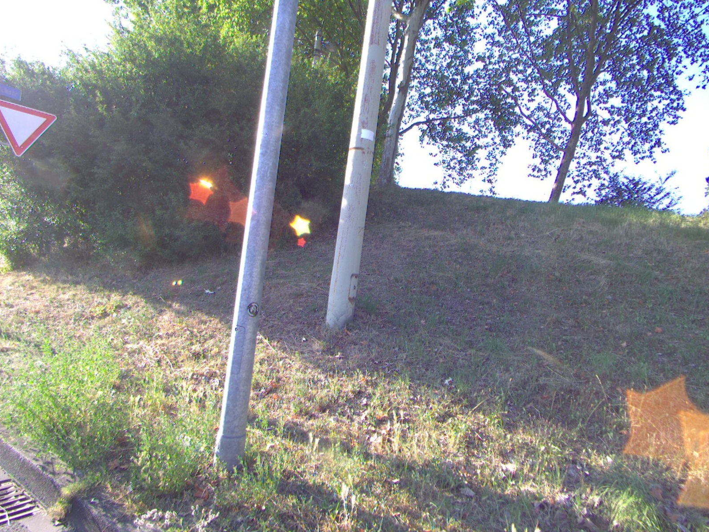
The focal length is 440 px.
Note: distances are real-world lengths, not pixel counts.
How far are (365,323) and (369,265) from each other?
95.5 inches

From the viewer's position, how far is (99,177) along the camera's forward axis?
8522 millimetres

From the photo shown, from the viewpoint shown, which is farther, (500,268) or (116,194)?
(116,194)

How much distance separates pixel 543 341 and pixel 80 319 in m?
6.59

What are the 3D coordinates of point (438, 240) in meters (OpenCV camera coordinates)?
(1.83, -0.54, 9.43)

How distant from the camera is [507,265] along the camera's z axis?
7.71 m

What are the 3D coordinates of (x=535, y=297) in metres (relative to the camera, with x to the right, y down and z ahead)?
(2.81, 0.47, 6.72)

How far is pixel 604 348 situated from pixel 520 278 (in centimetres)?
237

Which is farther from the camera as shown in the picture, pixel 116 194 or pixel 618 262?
pixel 116 194

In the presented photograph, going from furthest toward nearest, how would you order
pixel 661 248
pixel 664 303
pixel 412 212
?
1. pixel 412 212
2. pixel 661 248
3. pixel 664 303

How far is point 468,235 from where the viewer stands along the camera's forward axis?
9.79 m

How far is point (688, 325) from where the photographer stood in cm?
557

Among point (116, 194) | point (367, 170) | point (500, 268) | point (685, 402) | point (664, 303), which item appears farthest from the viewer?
point (116, 194)

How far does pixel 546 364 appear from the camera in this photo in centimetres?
467

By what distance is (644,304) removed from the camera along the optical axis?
6.26 meters

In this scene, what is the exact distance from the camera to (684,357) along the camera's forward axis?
15.5 feet

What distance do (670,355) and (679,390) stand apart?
74 cm

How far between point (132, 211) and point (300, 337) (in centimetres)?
589

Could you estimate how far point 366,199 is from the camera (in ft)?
18.8

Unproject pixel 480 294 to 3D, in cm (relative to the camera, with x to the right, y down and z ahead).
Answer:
(197, 42, 677)

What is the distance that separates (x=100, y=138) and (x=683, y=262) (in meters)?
11.0

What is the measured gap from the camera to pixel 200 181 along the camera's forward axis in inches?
365

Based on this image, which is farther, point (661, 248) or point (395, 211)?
point (395, 211)
